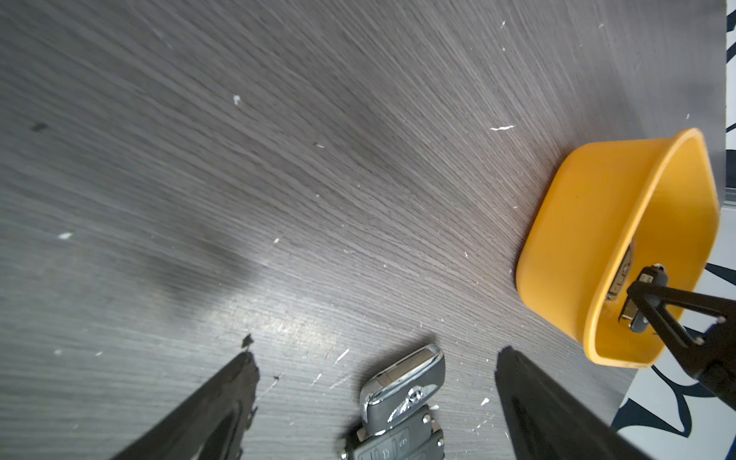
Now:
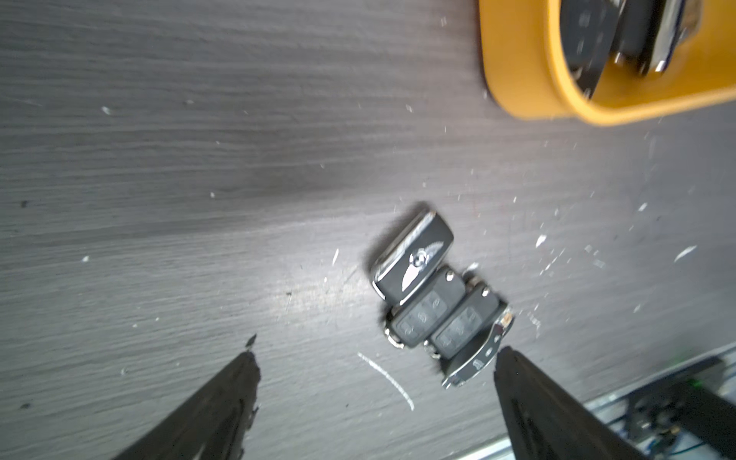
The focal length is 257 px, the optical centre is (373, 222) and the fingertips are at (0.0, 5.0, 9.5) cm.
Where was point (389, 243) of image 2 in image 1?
[392, 362]
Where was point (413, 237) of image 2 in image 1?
[420, 371]
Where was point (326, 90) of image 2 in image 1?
[424, 206]
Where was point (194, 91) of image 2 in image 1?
[330, 139]
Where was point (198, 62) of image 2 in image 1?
[351, 121]
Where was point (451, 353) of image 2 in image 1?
out of view
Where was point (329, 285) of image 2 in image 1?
[319, 383]
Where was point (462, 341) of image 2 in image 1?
out of view
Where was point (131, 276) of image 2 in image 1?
[111, 284]
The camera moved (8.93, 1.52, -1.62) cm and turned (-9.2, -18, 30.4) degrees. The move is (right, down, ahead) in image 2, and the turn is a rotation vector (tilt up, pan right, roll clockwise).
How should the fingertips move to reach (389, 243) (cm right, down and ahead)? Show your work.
Match in image 1: (392, 362)
Lens distortion: small
Corrected for the turn = (392, 362) rotated by (9.2, 18, -30.4) degrees = (534, 276)
Parallax in x = 534 - 389 = 145 px
Pixels from centre = 534 - 373 = 161 px
Depth = (focal length * move right - pixels from centre * move ahead) / parallax = (257 * 8.93 - 161 * (-1.62)) / 145 = (2295.01 - (-260.82)) / 145 = 2555.83 / 145 = 17.6 cm
Right of the camera = (x - centre x) * depth / focal length = (389 - 373) * 17.6 / 257 = 1.1 cm
Down from the camera = (y - centre y) * depth / focal length = (243 - 222) * 17.6 / 257 = 1.4 cm
Offset = (right, down, depth) - fingertips = (1.1, 1.4, 17.6) - (0.0, 5.0, 9.5) = (1.1, -3.6, 8.1) cm
Between the fingers? no
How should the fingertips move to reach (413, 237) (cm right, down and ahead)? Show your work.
Match in image 1: (420, 371)
Lens distortion: small
Corrected for the turn = (420, 371) rotated by (9.2, 18, -30.4) degrees = (570, 272)
Parallax in x = 570 - 413 = 157 px
Pixels from centre = 570 - 373 = 197 px
Depth = (focal length * move right - pixels from centre * move ahead) / parallax = (257 * 8.93 - 197 * (-1.62)) / 157 = (2295.01 - (-319.14)) / 157 = 2614.15 / 157 = 16.7 cm
Right of the camera = (x - centre x) * depth / focal length = (413 - 373) * 16.7 / 257 = 2.6 cm
Down from the camera = (y - centre y) * depth / focal length = (237 - 222) * 16.7 / 257 = 1.0 cm
Offset = (right, down, depth) - fingertips = (2.6, 1.0, 16.7) - (0.0, 5.0, 9.5) = (2.6, -4.0, 7.2) cm
Between the fingers? no
